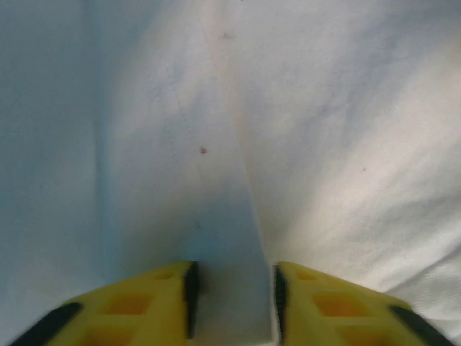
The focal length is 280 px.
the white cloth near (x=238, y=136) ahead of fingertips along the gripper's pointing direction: 25 mm.
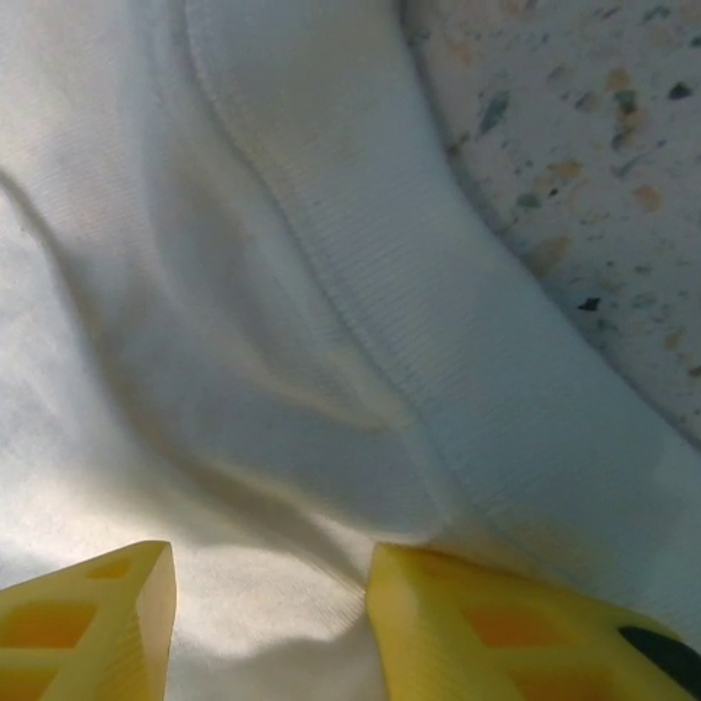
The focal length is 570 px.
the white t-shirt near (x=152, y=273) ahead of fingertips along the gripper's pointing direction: 18 mm.
